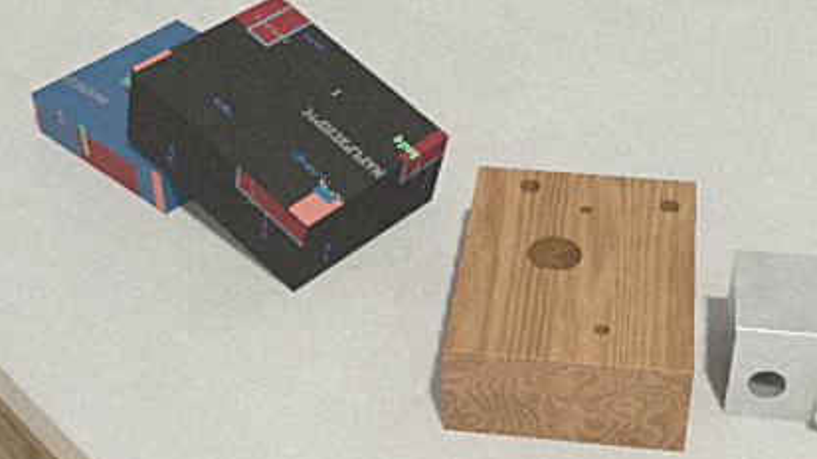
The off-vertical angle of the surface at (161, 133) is 0°.
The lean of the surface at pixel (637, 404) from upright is 0°.
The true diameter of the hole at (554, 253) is 0.9 inches.
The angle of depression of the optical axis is 39°.
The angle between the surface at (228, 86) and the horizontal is 15°.
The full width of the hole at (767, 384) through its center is 0.6 inches.
